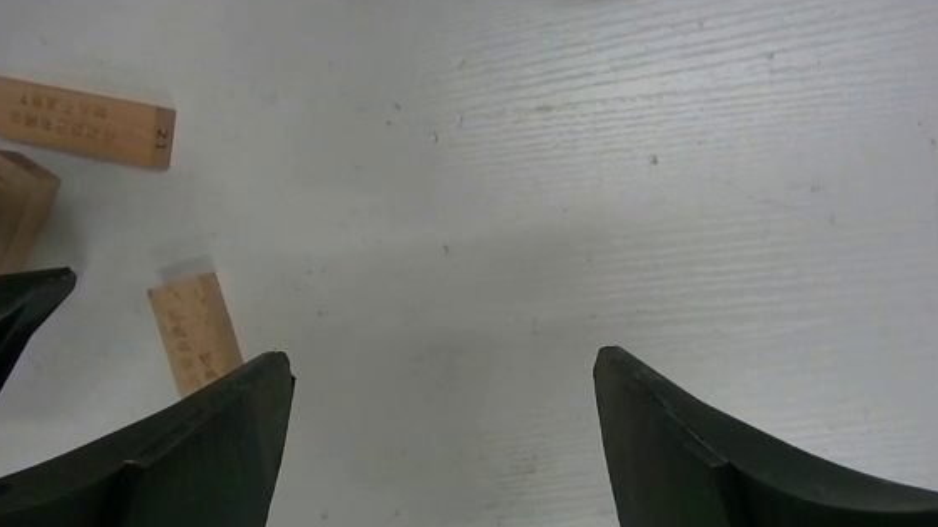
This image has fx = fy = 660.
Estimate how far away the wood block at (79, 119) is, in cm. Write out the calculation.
Real size ≈ 2.4 cm
Endpoints: (73, 152), (84, 93)
Apparent size = √((84 - 73)² + (152 - 93)²) = 60 px
Depth = focal length × real size / apparent size = 660 × 2.4 / 60 = 26.4 cm
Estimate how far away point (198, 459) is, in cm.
9.8
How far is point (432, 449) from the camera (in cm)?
27.8
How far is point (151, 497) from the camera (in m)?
0.08
